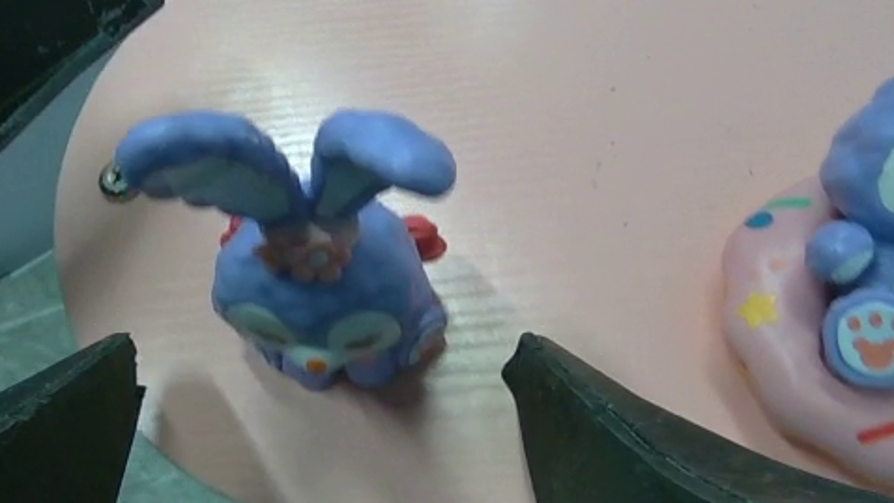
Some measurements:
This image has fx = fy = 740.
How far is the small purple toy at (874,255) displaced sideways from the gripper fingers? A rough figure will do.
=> right 9 cm
